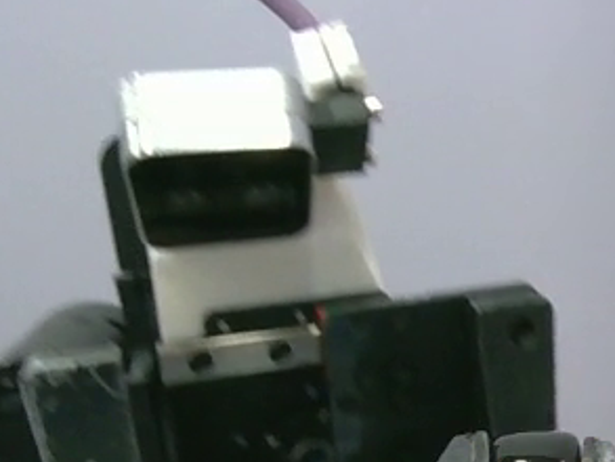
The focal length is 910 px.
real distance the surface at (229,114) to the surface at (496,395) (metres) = 0.09
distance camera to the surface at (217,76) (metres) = 0.23
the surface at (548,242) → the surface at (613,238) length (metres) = 0.05
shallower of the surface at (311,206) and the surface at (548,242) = surface at (311,206)
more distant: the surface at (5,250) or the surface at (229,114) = surface at (5,250)
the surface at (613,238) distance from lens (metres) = 0.63
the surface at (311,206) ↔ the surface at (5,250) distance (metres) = 0.46
